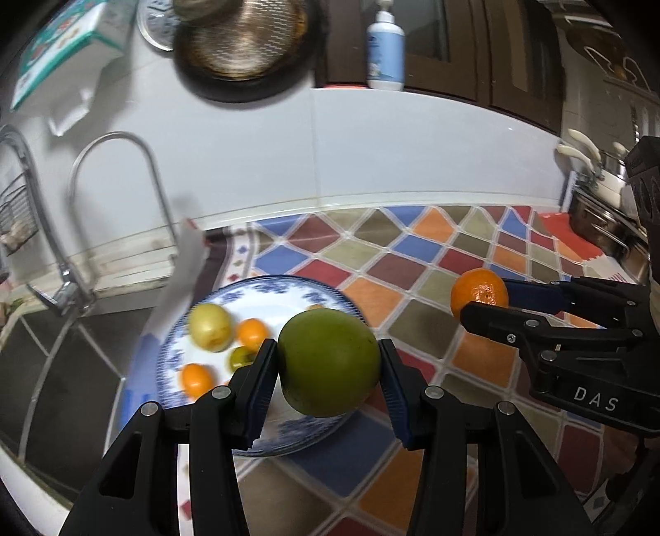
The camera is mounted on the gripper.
Does the blue-and-white plate at (269, 298) appear to the left or to the right of the orange at (482, 285) in the frame? -> left
Is the green fruit at (328, 352) too wide to go between the gripper's fingers at their full opening of 3 cm? -> yep
Looking at this image, is the orange at (482, 285) placed to the right or the left of the green fruit at (328, 352)? -> right
would the orange at (482, 285) travel farther from the camera or closer to it on its way to the green fruit at (328, 352)? -> closer
In camera depth, does carrying the blue-and-white plate at (269, 298) to the orange at (482, 285) take it farther from the lens or closer to the lens? -> closer
